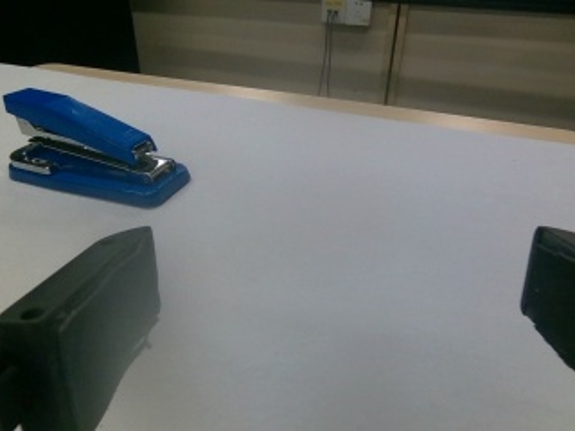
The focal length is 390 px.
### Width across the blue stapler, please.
0.06 m

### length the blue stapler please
0.12 m

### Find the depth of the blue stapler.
0.27 m

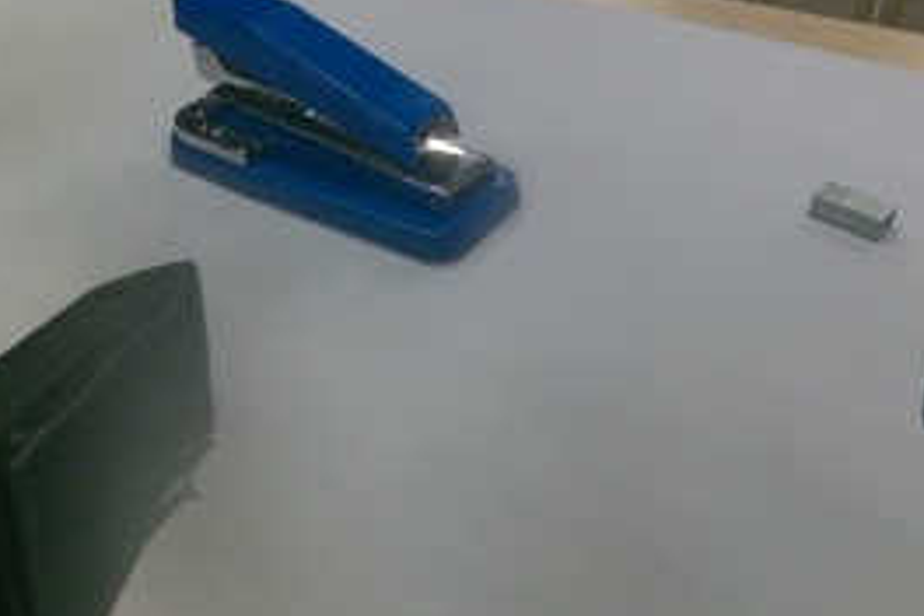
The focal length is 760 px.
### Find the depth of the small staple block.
0.24 m

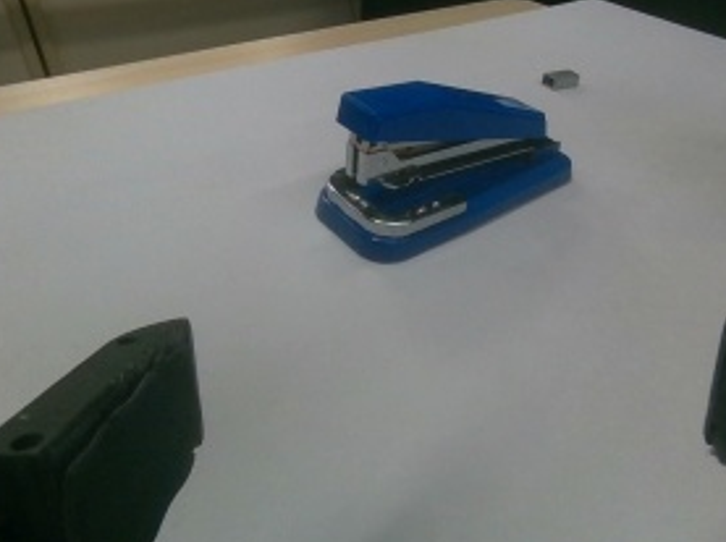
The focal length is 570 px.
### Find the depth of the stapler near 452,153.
0.26 m

